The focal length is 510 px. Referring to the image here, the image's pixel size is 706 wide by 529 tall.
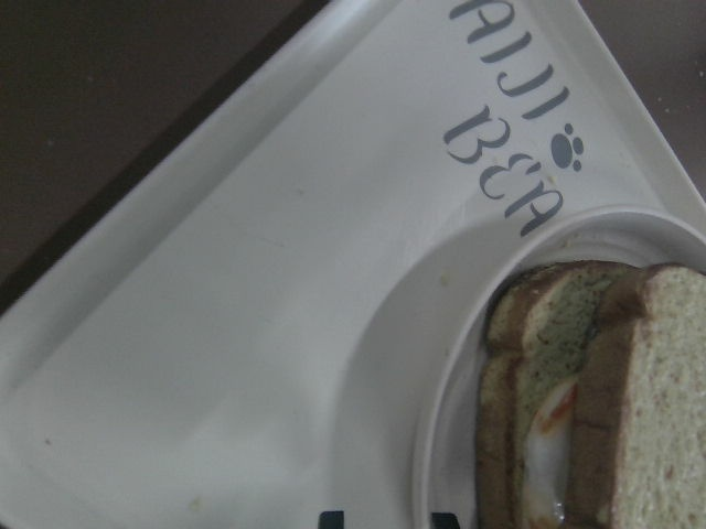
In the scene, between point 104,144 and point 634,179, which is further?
point 634,179

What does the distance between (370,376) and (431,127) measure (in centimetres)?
9.9

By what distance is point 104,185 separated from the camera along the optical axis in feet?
0.50

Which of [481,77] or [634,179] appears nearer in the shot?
[481,77]

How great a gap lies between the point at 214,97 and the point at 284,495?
0.14 metres

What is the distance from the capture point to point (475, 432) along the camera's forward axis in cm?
20.2

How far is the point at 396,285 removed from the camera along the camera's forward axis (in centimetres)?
19.4

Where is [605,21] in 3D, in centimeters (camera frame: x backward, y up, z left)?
(-24.1, 11.6, -11.9)

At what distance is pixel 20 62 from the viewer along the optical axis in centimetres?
14.4

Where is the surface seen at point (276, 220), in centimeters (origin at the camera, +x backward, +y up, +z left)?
(-17.5, 1.6, 2.6)

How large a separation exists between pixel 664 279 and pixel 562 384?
5.1cm

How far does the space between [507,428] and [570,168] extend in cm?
12.0

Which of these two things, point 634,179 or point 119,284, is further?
point 634,179

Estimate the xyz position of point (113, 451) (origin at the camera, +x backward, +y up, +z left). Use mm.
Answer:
(-154, -55, 72)

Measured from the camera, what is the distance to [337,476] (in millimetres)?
184

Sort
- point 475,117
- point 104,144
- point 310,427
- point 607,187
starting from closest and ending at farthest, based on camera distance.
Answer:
point 104,144, point 310,427, point 475,117, point 607,187

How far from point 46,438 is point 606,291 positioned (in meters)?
0.19

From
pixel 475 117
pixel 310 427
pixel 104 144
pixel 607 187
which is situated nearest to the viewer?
pixel 104 144

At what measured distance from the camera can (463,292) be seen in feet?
0.68

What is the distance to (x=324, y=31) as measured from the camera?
182 millimetres

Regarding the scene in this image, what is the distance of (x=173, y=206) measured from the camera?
161 millimetres

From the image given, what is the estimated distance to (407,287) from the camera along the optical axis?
196mm

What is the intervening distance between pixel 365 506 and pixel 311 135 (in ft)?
0.45
